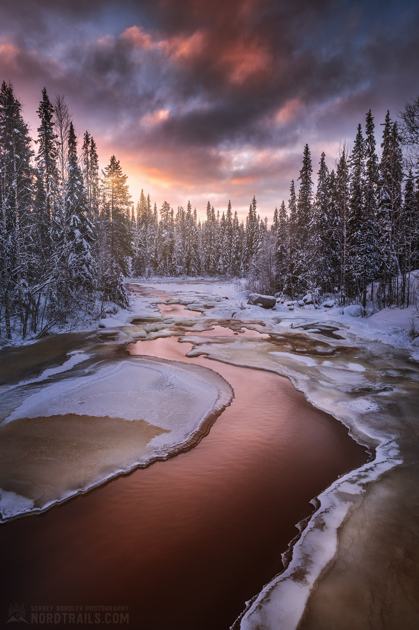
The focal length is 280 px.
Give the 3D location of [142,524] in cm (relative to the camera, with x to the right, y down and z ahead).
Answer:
(-83, 260, 347)

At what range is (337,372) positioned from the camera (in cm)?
859

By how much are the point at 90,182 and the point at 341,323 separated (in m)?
28.7

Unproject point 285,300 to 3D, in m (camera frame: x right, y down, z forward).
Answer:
(6.89, -1.29, 25.38)

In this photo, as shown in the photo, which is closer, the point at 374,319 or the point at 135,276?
the point at 374,319

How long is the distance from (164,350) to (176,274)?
197ft

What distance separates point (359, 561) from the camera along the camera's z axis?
284 cm

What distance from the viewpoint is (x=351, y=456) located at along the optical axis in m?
4.82

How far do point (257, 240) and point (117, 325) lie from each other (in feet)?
157

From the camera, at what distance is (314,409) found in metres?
6.42

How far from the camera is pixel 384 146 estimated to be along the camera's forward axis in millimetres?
17625

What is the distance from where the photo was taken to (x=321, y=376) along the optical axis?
327 inches

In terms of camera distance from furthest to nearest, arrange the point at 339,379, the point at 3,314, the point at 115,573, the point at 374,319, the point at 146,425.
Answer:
the point at 374,319, the point at 3,314, the point at 339,379, the point at 146,425, the point at 115,573

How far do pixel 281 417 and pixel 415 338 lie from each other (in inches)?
356

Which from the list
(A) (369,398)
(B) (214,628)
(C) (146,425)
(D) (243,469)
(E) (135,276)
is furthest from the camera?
(E) (135,276)

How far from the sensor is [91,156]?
3244 centimetres

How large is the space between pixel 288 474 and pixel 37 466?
3837mm

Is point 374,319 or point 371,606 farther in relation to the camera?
point 374,319

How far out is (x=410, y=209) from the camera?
19.8 metres

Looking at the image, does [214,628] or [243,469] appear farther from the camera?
[243,469]

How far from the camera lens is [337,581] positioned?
2.66 metres

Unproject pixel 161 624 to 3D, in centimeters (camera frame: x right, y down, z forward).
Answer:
(-42, 271, 245)

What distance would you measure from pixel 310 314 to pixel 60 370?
1610cm
